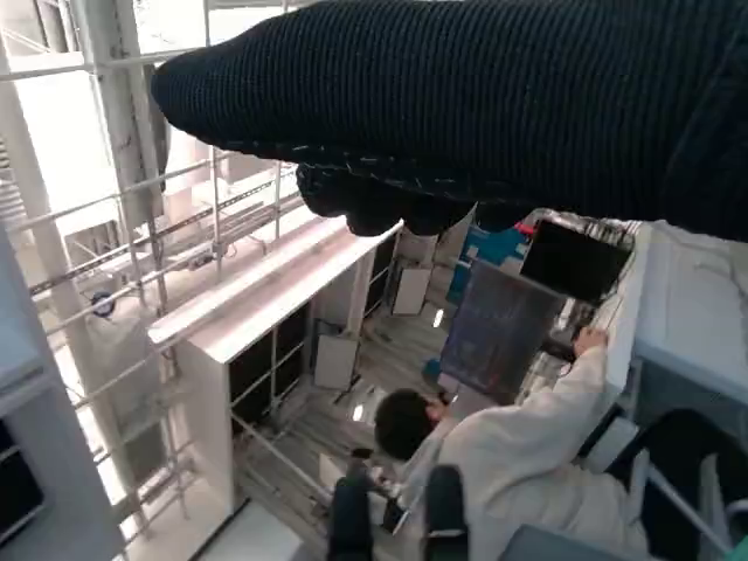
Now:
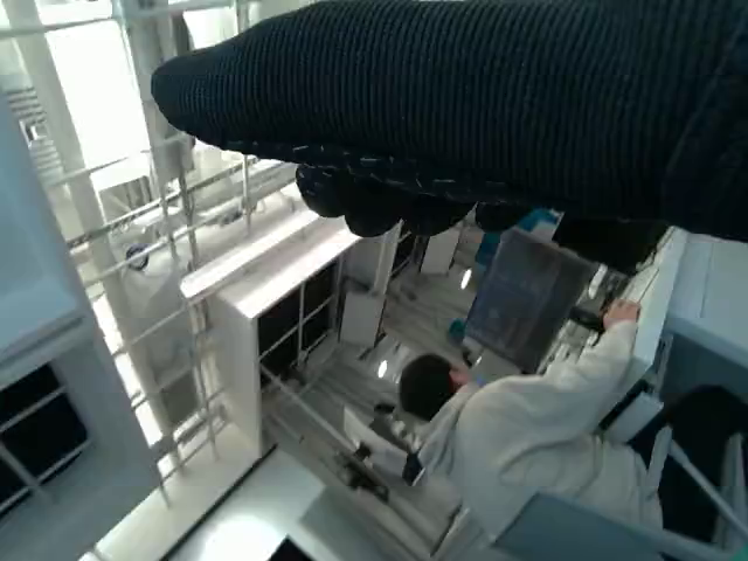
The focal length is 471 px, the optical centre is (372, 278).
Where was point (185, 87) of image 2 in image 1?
on the gripper
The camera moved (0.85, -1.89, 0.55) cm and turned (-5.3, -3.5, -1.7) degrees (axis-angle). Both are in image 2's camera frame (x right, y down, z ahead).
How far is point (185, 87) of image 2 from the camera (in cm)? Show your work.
Same point in image 1: it moves with the camera, so can't triangulate
Depth ≈ 8.2 cm
